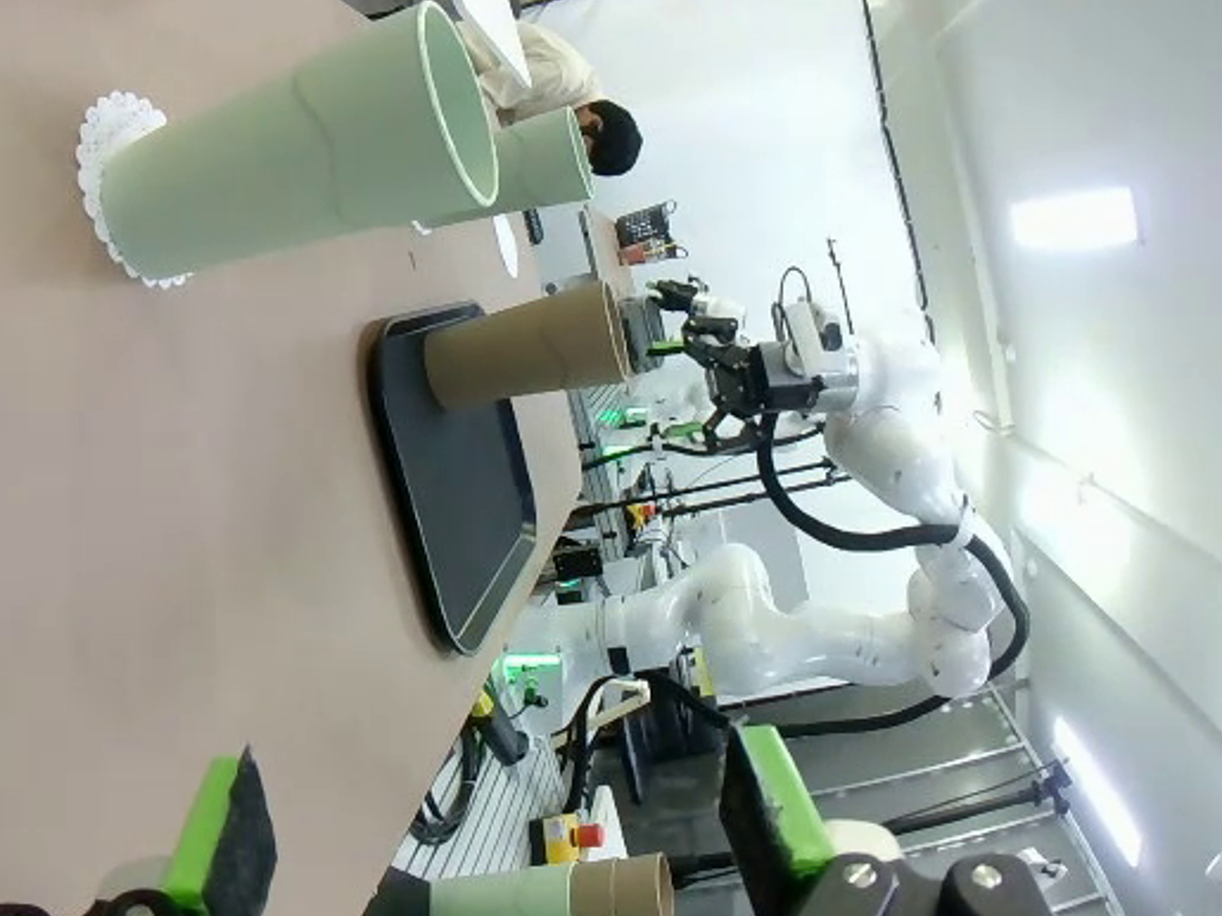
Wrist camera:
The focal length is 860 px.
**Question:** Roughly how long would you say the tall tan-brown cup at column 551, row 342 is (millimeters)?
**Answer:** 159

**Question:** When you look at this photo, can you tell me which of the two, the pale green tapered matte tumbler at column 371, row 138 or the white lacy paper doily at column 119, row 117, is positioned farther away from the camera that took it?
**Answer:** white lacy paper doily

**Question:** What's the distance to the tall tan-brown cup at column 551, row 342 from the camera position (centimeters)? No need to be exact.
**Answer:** 65

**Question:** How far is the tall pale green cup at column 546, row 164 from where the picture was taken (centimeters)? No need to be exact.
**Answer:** 70

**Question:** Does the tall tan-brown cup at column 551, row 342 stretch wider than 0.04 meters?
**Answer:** Yes

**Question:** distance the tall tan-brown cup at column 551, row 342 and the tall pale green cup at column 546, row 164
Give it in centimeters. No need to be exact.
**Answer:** 17

